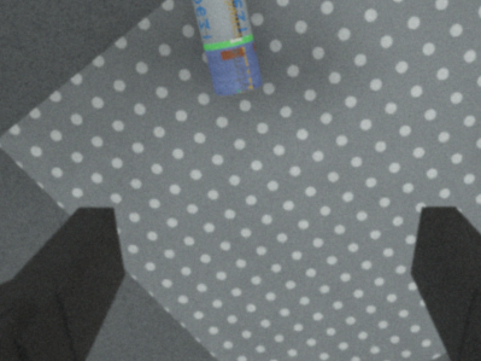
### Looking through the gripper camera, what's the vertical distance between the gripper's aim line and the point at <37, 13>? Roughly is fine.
4 cm up

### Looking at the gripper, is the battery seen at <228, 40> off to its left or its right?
left

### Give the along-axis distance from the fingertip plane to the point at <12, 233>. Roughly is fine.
16 cm

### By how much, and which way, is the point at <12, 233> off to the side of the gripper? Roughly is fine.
17 cm left

